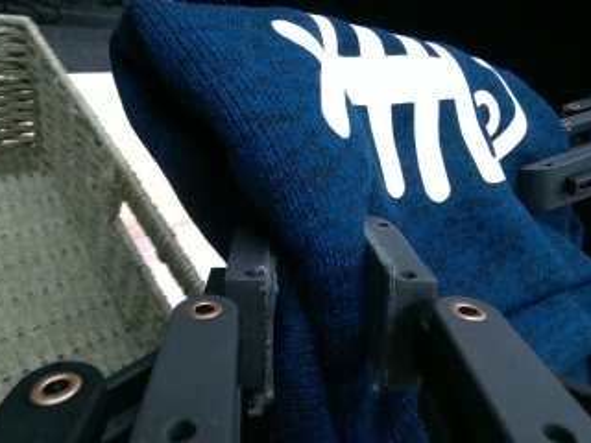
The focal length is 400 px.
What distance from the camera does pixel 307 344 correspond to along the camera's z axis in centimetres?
8.7

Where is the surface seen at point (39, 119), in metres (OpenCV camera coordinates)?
(-0.201, -0.080, 0.304)

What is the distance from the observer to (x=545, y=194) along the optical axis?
0.190 meters

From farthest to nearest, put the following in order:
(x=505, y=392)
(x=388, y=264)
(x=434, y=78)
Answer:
1. (x=434, y=78)
2. (x=388, y=264)
3. (x=505, y=392)

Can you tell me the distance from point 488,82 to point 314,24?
0.110 metres

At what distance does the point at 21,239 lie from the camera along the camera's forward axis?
27.9 centimetres

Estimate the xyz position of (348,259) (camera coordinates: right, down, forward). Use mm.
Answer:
(11, 8, 88)

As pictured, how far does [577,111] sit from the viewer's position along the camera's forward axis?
0.230m

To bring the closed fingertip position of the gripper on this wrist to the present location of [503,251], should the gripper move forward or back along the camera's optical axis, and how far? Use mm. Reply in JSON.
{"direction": "forward", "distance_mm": 36}

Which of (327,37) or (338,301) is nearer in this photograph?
(338,301)

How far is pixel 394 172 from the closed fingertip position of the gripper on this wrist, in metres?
0.040

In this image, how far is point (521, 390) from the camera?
0.172ft

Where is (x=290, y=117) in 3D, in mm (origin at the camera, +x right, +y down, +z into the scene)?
(-1, -22, 84)

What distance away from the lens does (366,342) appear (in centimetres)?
8.8

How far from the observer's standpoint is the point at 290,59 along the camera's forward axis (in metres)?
0.091

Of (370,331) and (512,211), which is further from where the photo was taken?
(512,211)

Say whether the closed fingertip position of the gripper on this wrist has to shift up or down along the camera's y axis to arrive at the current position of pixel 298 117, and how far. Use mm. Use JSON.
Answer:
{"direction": "up", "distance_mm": 30}

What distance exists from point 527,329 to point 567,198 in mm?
79

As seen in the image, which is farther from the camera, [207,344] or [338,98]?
[338,98]

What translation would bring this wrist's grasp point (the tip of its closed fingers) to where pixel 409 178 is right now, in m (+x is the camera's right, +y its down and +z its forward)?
(0.034, -0.022, 0.022)

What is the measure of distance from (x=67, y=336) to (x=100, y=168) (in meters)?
0.112

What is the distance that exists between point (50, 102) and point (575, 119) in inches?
12.86

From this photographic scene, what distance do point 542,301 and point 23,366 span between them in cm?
27.5

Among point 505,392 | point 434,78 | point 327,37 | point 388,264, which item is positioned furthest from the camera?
point 434,78

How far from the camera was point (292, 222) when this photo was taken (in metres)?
0.084

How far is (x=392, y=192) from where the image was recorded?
0.130 m

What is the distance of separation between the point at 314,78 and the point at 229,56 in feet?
0.068
